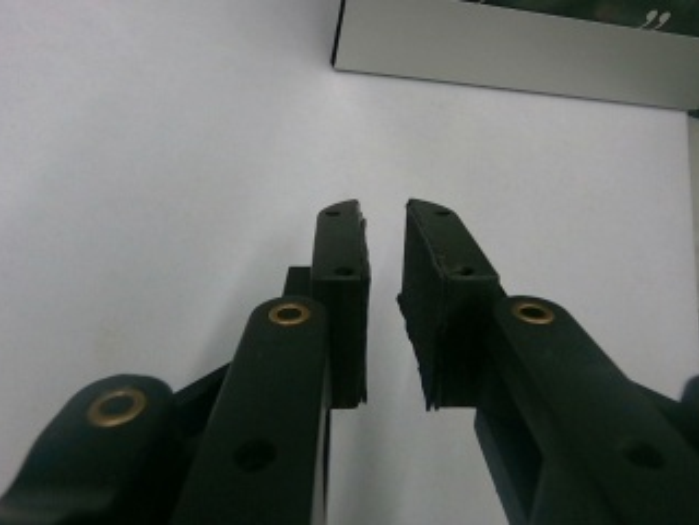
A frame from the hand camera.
Range to the point at (595, 272), in millimeters? Roughly is fine. Spell it out. One hundred fifty-six millimetres
Range to the point at (234, 99), in millimeters? Roughly is fine. Spell it out. One hundred fifty-five millimetres
Range to the point at (129, 292), in millimeters? Roughly is fine. Spell it out. One hundred twenty-one millimetres
Range to the point at (652, 108), in millimeters? Roughly is fine. Spell it out. Two hundred one millimetres
